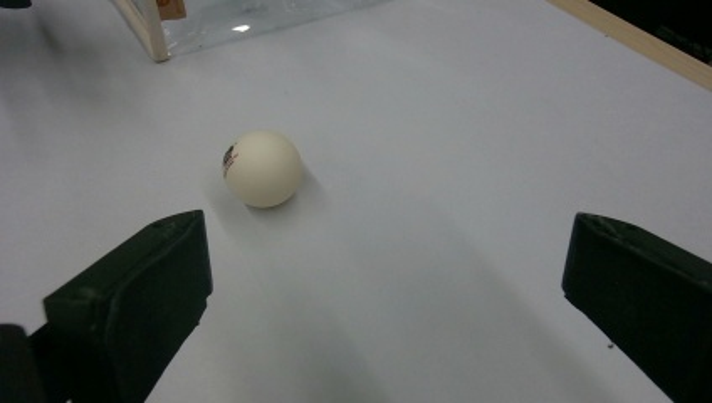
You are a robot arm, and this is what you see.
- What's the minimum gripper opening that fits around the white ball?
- 3.6 cm wide.
